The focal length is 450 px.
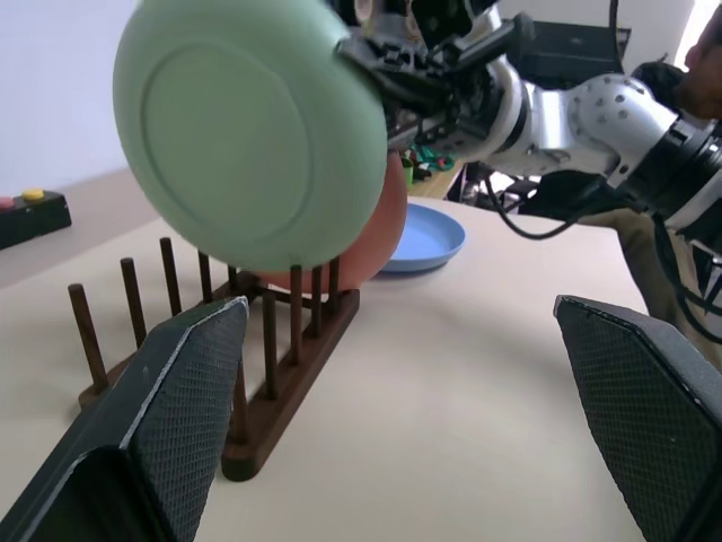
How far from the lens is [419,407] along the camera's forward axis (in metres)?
0.315

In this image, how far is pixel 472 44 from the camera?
25.9 cm

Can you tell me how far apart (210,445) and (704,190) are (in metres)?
0.331

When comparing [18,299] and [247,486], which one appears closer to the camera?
[247,486]

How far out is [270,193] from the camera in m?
0.266

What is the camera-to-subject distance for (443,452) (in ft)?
0.923

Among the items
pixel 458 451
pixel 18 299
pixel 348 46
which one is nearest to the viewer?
pixel 348 46

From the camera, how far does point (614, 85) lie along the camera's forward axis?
299mm

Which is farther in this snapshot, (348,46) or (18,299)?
(18,299)

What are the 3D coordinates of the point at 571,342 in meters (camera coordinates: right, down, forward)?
(0.045, 0.015, 0.097)

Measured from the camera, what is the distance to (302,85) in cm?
22.7

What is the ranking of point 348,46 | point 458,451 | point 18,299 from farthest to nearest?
point 18,299
point 458,451
point 348,46

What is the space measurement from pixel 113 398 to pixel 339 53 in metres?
0.211

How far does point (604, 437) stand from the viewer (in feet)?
0.275

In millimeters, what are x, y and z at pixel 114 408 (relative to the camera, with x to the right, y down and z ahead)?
(-34, 18, 61)

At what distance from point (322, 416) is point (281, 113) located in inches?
7.54

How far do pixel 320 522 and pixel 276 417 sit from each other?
67 mm

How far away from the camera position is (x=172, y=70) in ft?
0.801

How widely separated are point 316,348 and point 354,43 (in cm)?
20.9

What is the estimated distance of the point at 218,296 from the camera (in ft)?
1.255

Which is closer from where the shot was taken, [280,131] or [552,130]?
[280,131]

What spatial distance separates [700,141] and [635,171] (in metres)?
0.038

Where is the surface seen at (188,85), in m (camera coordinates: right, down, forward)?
(-0.095, -0.105, 0.246)
